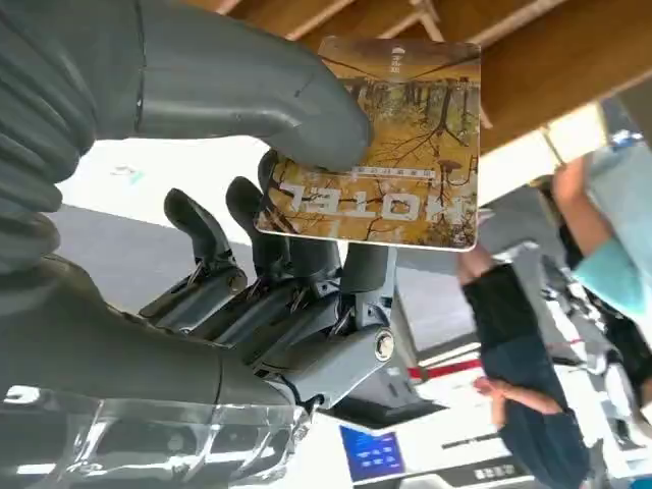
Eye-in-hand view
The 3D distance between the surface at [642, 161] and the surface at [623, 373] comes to 1.1 m.
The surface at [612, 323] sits 1.5 m from the camera.
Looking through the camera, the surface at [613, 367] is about 1.5 m away.
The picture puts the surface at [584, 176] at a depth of 0.8 m.
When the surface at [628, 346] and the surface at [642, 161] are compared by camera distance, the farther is the surface at [628, 346].
